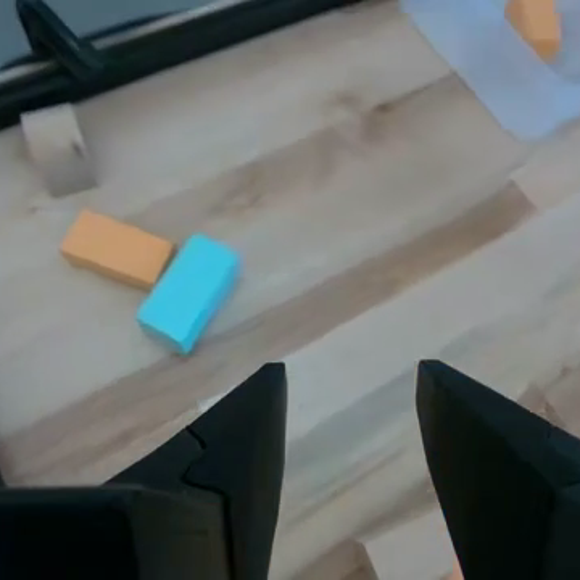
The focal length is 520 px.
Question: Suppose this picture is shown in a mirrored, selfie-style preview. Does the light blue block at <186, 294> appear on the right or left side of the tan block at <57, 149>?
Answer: left

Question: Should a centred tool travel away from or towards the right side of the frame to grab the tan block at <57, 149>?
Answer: away from

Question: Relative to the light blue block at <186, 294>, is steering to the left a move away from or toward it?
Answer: toward

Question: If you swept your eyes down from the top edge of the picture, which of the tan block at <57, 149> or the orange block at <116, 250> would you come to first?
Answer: the tan block

